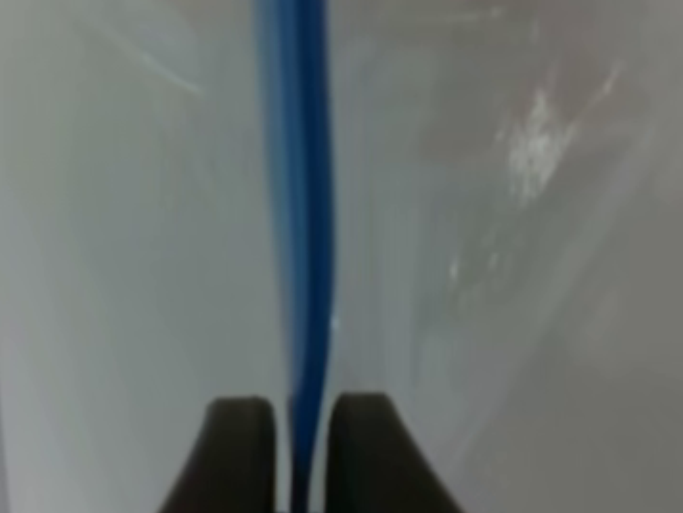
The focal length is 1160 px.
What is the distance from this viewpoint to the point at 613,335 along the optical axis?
213mm

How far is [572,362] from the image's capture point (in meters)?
0.222

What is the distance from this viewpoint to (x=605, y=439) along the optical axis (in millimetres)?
220

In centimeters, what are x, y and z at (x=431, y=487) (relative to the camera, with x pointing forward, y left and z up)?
(10.2, -0.8, -2.0)

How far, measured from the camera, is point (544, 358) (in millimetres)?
227

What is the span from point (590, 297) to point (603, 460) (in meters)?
0.031

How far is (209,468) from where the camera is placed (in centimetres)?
10.4

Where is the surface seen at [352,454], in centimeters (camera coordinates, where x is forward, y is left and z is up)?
(10.7, -0.1, -1.8)

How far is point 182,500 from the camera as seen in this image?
99 millimetres

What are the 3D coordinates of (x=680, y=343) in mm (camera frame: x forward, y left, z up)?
(204, -57, -15)

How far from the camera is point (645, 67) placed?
0.200 m

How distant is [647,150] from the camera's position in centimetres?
20.2

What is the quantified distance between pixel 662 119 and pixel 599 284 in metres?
0.033

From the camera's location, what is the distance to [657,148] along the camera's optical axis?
7.92 inches
